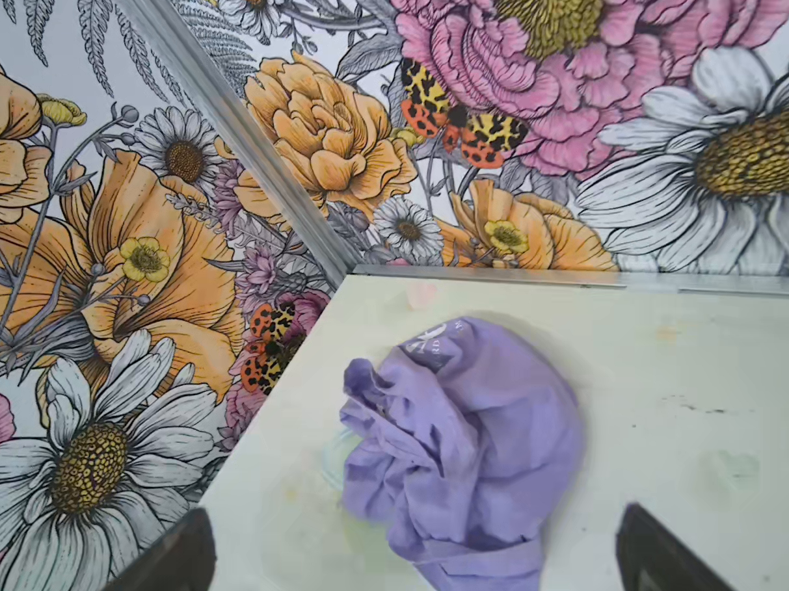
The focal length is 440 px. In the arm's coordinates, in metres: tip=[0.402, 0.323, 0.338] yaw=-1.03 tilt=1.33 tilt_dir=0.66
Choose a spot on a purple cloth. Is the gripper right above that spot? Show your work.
Purple cloth: pixel (463, 415)
Spot straight below the gripper: below the picture
Error right in the picture ≈ -0.070 m
Error up in the picture ≈ 0.179 m
Picture right, in the arm's axes = (cos(yaw), sin(yaw)) = (cos(-1.03), sin(-1.03)) = (0.515, -0.857)
Picture up, in the arm's axes = (-sin(yaw), cos(yaw)) = (0.857, 0.515)
Move = error right · picture right + error up · picture up = -0.070 · (0.515, -0.857) + 0.179 · (0.857, 0.515) = (0.117, 0.152) m
Goal = tip + move = (0.402, 0.323) + (0.117, 0.152) = (0.519, 0.475) m
Distance to move = √(0.117² + 0.152²) = 0.192 m
Lined up (within 0.02 m)? 0.192 ≥ 0.02, so no
